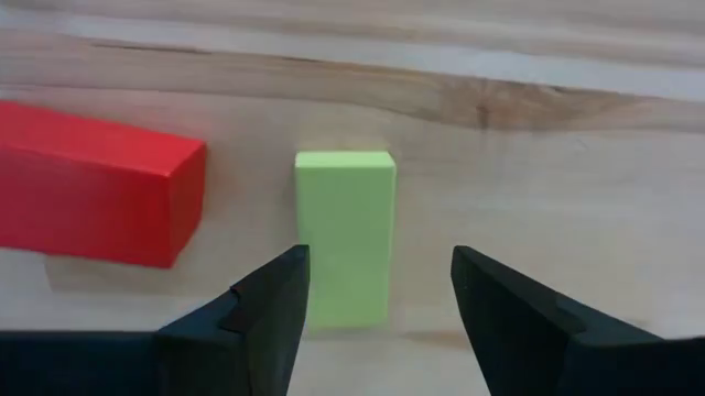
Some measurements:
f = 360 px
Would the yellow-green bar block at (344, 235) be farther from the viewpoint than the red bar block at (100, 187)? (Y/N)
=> Y
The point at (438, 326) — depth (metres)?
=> Approximately 0.150 m.
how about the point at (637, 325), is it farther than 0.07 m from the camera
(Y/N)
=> Y
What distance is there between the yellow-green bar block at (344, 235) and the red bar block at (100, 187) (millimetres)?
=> 65 mm
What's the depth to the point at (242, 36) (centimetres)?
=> 9.9 cm.
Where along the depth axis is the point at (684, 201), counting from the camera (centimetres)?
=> The depth is 13.2 cm.
